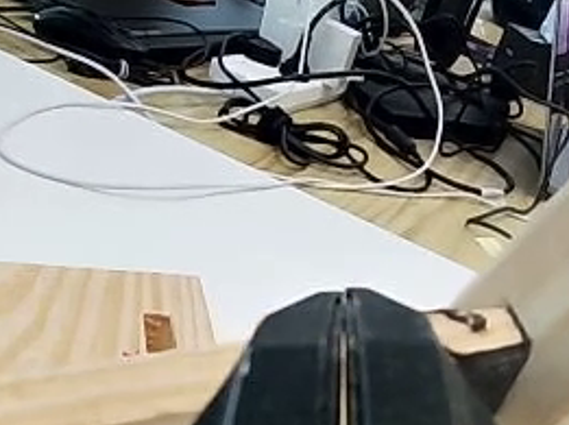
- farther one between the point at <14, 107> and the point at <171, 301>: The point at <14, 107>.
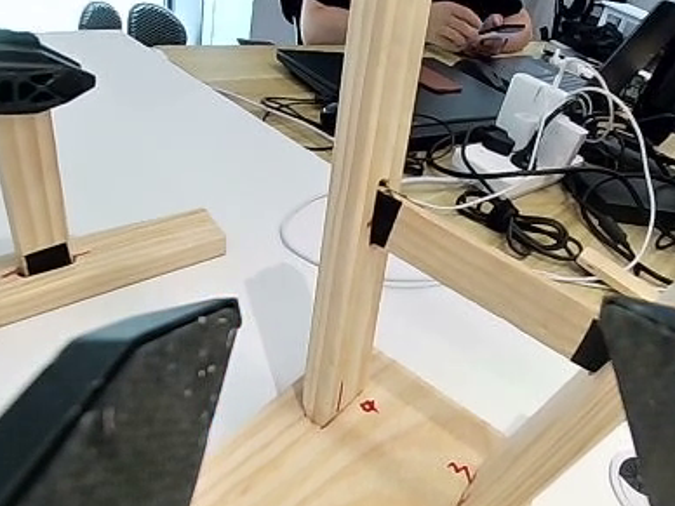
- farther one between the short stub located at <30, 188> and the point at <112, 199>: The point at <112, 199>.
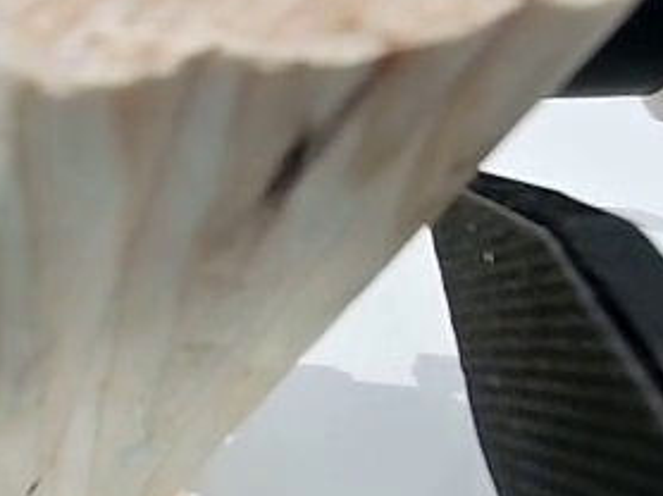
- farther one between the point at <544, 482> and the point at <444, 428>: The point at <444, 428>.
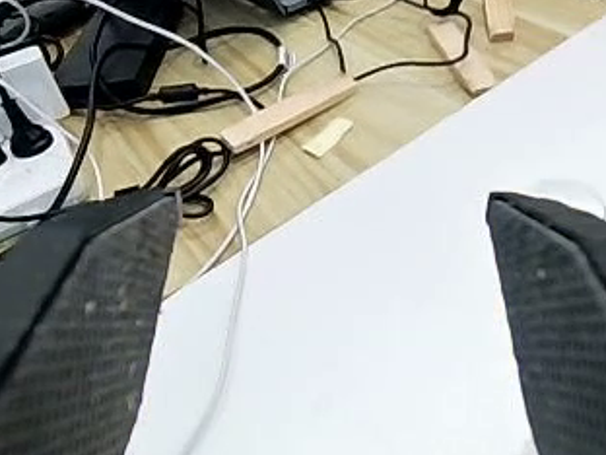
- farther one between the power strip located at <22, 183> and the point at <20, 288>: The power strip located at <22, 183>.
